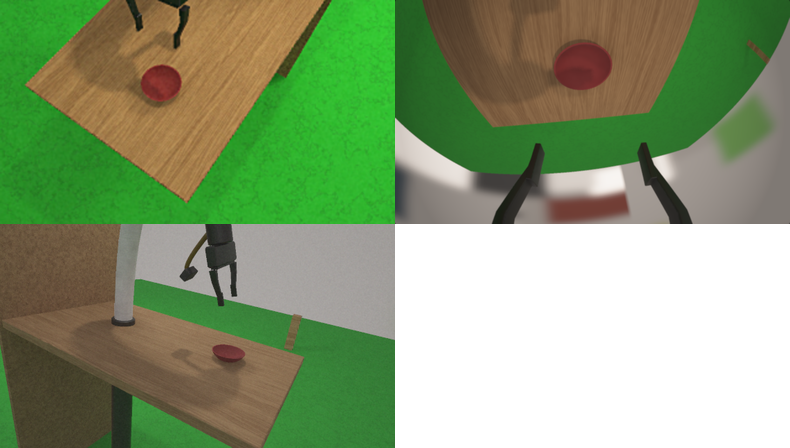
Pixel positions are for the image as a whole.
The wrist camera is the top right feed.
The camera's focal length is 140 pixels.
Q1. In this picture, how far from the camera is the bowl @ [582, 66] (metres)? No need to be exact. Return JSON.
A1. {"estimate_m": 0.26}

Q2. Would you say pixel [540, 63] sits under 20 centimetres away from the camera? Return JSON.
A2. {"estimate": false}

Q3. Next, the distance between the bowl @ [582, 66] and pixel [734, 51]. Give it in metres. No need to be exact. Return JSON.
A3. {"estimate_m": 2.36}

